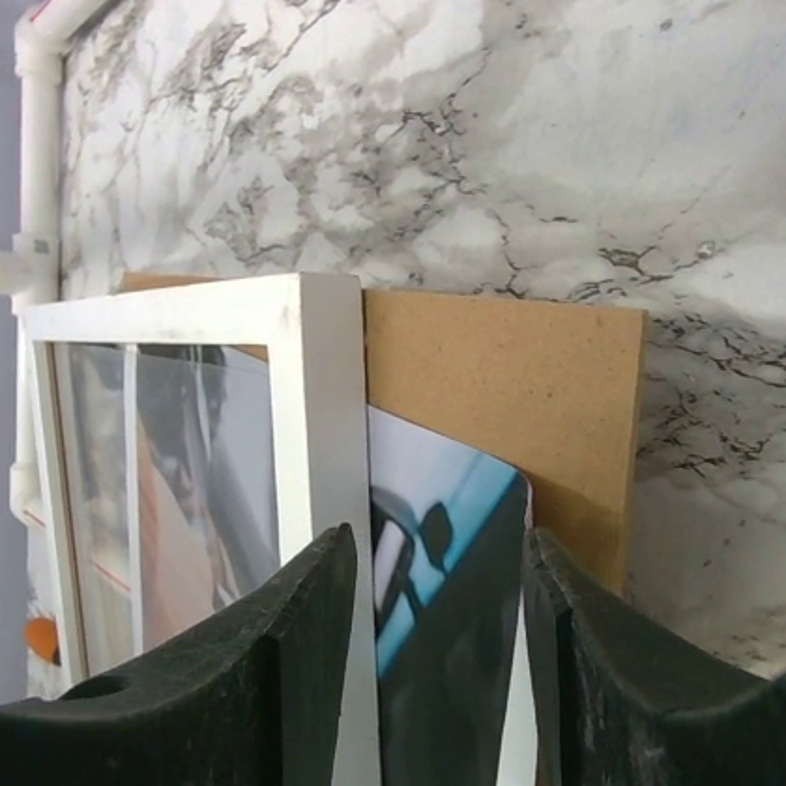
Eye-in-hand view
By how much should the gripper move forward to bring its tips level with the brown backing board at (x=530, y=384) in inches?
1.5 inches

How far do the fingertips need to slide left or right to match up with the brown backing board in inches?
right 0.8 inches

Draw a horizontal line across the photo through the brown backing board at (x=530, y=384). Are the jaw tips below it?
yes

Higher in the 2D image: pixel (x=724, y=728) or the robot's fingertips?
the robot's fingertips

